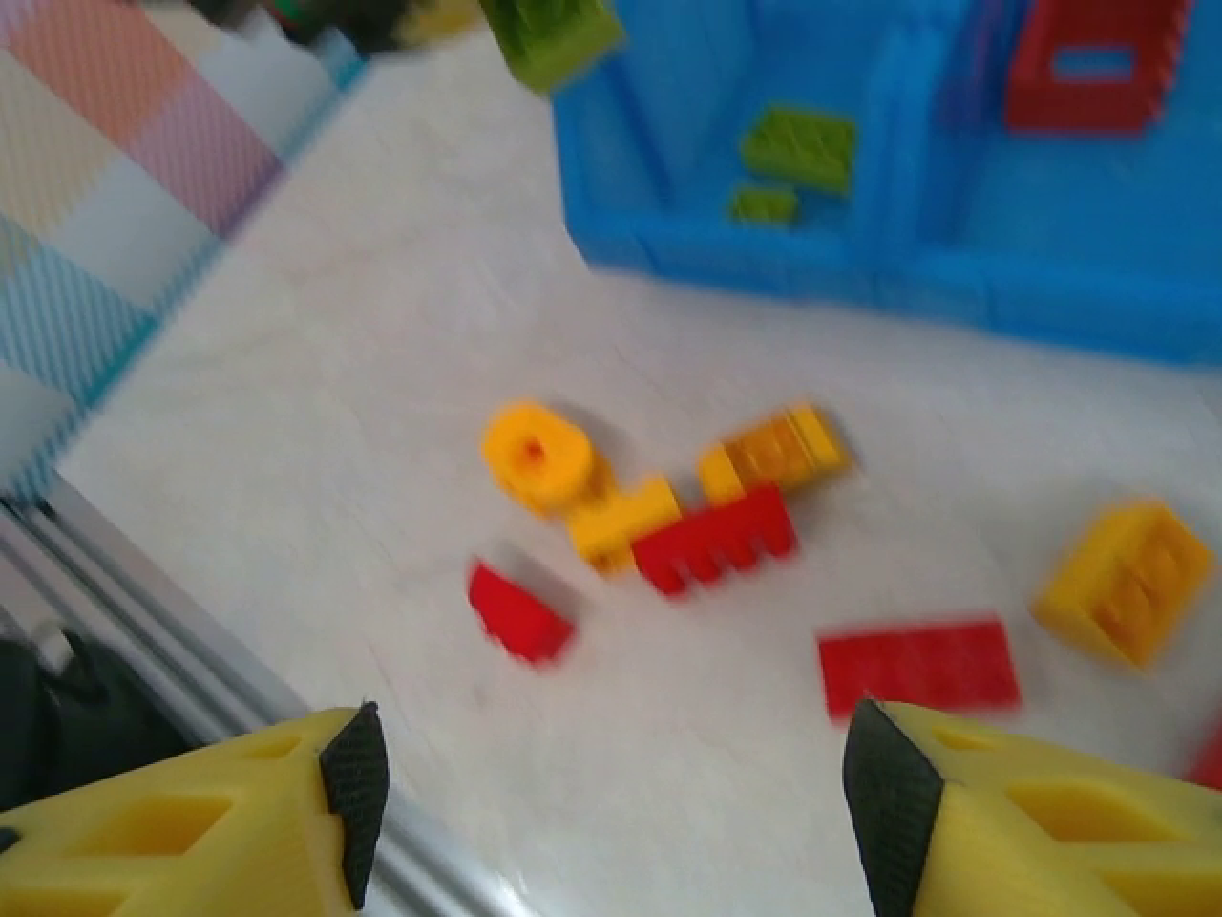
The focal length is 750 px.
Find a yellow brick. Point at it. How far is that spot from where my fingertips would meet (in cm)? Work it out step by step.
Where the fingertips would meet: pixel (614, 744), depth: about 9.3 cm
Yellow brick: pixel (604, 530), depth: about 31.8 cm
Forward = object depth - fingertip depth = 31.8 - 9.3 = 22.5 cm
Right of the fingertips: about -0.1 cm
Down from the fingertips: about -0.6 cm
Straight-line distance = sqrt(forward^2 + right^2 + down^2) = sqrt(22.5^2 + (-0.1)^2 + (-0.6)^2) = 22.5 cm
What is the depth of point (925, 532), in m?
0.300
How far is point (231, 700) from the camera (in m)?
0.390
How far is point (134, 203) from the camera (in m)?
0.571
